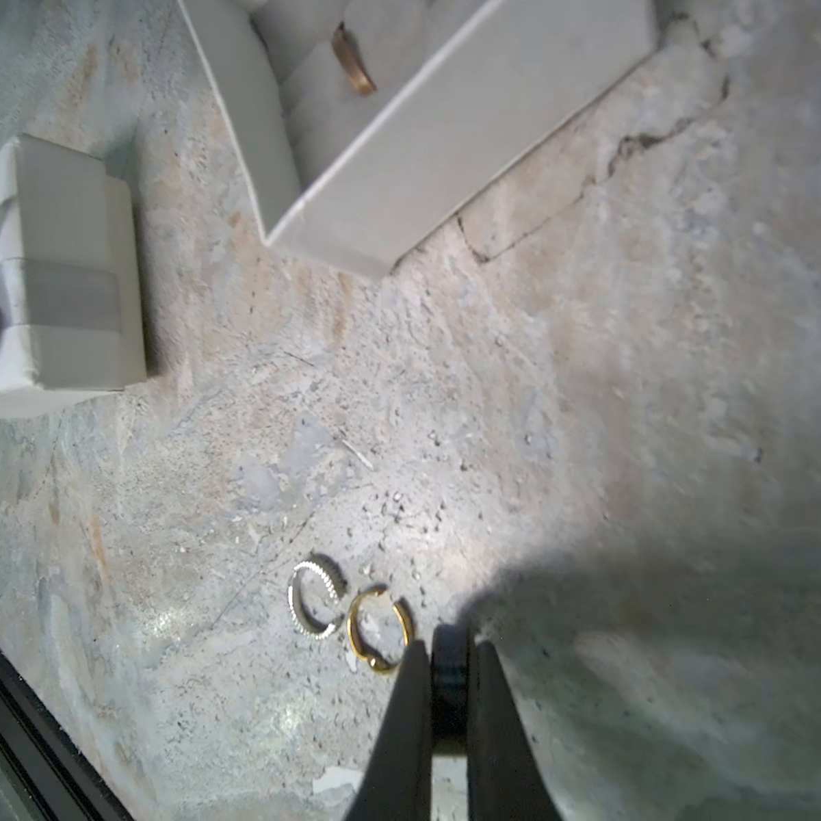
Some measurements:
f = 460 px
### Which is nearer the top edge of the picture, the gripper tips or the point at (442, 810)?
The gripper tips are nearer the top of the picture than the point at (442, 810).

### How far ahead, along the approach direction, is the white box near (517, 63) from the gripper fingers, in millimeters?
In the gripper's forward direction, the gap from the tips to the white box near (517, 63) measures 26 mm.

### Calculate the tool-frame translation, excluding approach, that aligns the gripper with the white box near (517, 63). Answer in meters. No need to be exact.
To line the gripper up with the white box near (517, 63) in its own frame, it should move 0.01 m right and 0.10 m up.

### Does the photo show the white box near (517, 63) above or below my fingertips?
The white box near (517, 63) appears above the fingertips in the photo.

